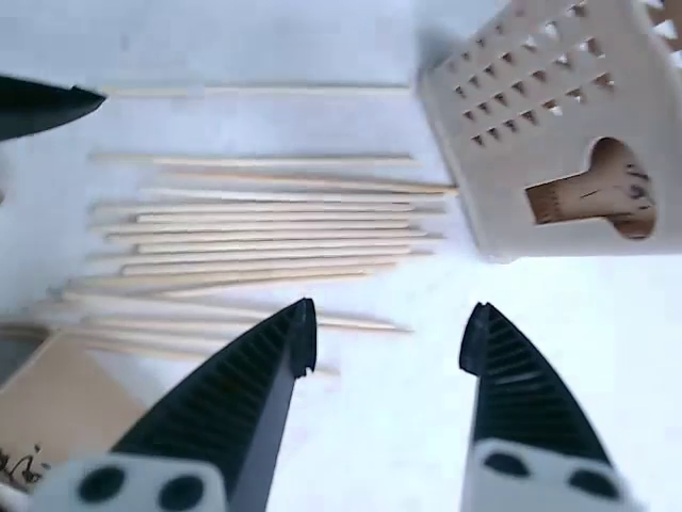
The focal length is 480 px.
(1) Find the depth of the basket at x=553, y=118.
A: 0.446 metres B: 0.237 metres C: 0.126 metres
Solution: B
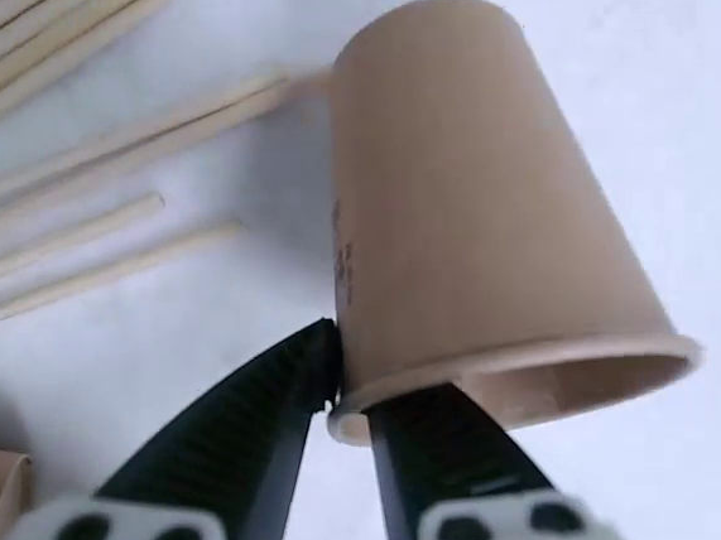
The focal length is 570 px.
(2) Find the depth of point x=153, y=179.
A: 0.174 metres B: 0.092 metres
Solution: A
